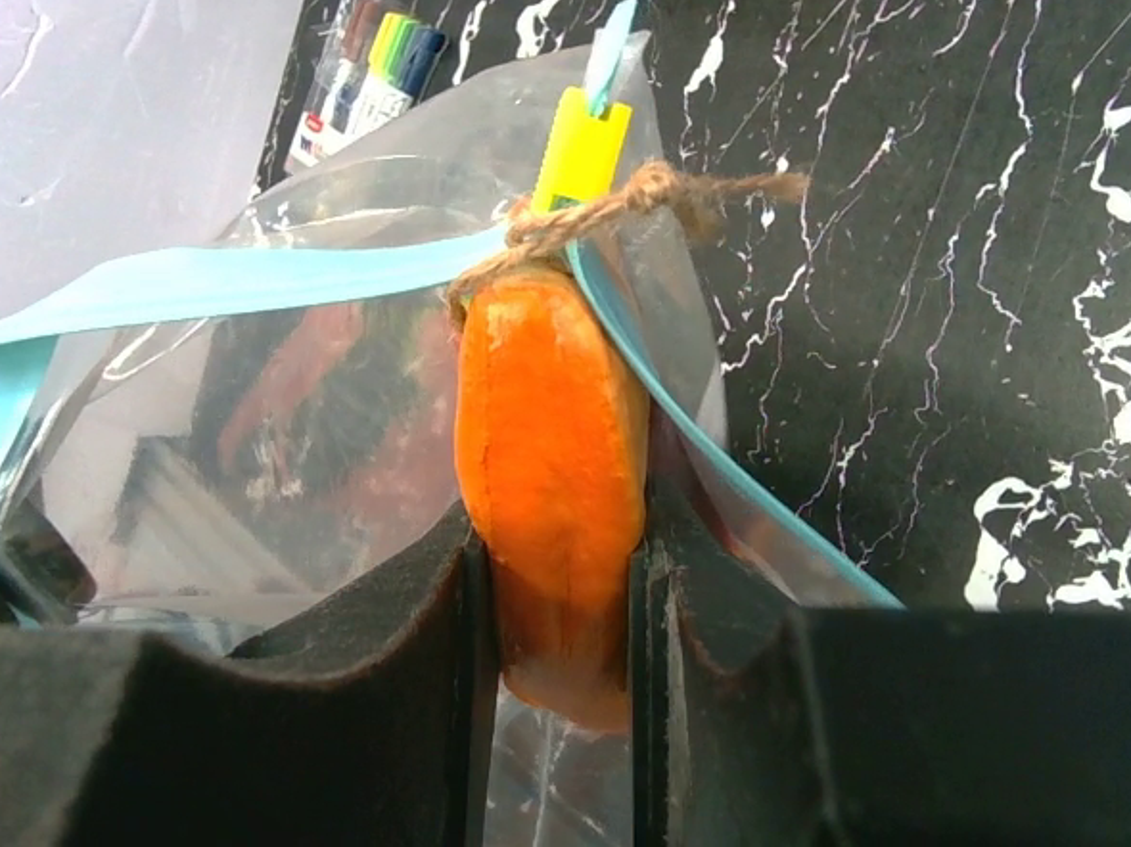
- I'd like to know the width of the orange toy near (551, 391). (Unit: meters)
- 0.024 m
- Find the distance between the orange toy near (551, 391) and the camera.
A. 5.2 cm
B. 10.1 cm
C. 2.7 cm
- B.
